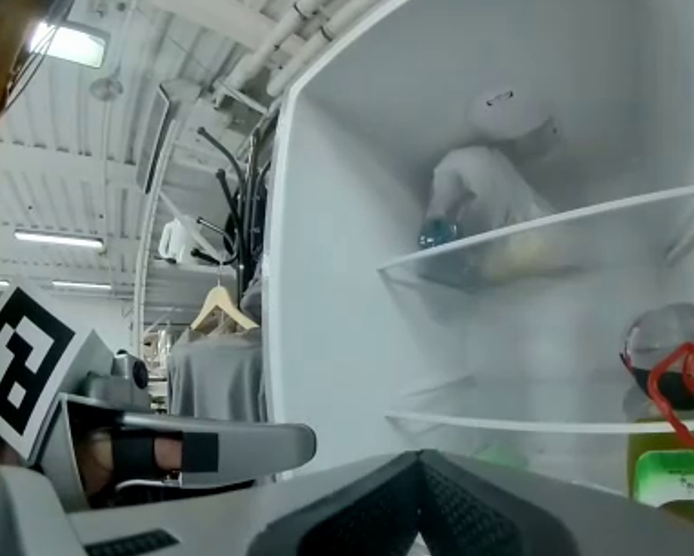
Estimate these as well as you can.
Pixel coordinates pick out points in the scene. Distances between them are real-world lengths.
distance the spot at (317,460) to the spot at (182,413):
550 millimetres
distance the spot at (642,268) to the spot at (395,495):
547 millimetres
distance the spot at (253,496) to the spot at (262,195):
804 millimetres
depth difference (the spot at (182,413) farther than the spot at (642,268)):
325 millimetres
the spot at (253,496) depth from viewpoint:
67 millimetres
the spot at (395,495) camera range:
75 millimetres
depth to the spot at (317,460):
266 millimetres
